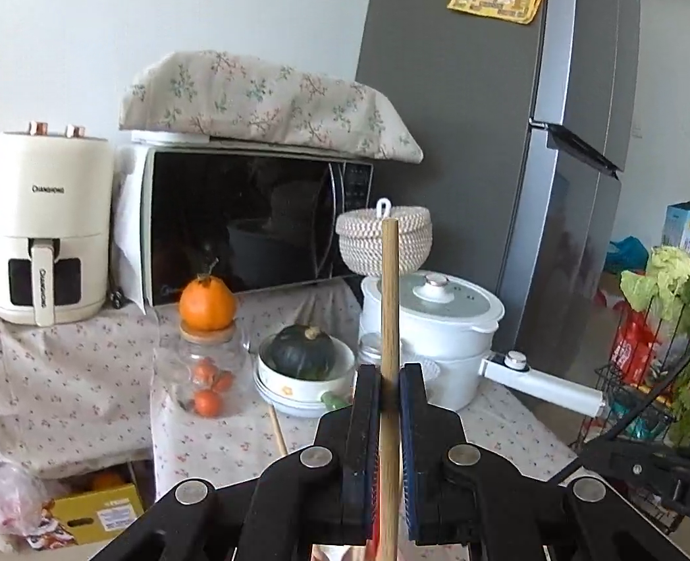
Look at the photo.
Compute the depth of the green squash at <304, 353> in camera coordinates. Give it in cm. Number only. 59.0
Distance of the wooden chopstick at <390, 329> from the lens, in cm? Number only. 13.4
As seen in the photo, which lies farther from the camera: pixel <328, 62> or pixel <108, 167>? pixel <328, 62>
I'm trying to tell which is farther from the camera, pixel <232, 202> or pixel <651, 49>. pixel <651, 49>
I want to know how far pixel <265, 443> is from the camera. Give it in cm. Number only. 52.0
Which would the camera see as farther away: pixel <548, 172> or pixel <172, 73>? pixel <548, 172>
